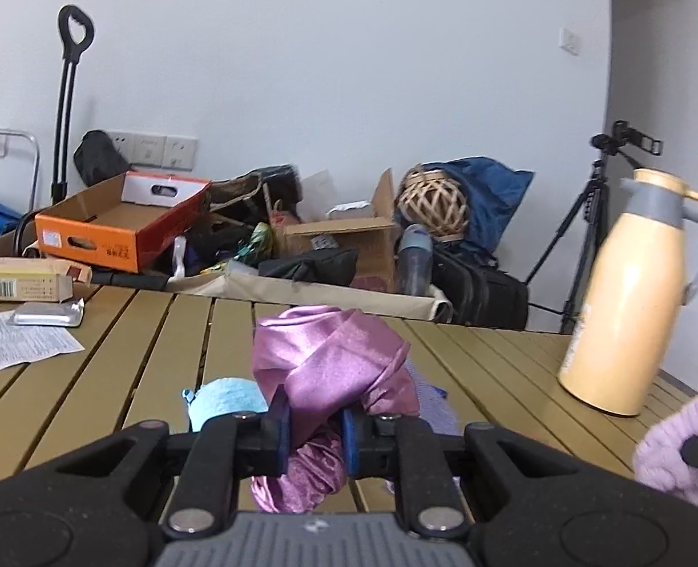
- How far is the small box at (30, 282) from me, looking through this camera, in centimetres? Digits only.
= 44.1
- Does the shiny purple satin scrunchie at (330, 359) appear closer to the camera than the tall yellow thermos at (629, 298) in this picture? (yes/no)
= yes
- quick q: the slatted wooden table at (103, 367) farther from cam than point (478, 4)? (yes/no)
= no
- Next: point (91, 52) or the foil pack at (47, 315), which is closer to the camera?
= foil pack at (47, 315)
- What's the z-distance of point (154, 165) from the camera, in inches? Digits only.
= 41.2
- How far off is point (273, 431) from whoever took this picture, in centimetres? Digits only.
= 9.8
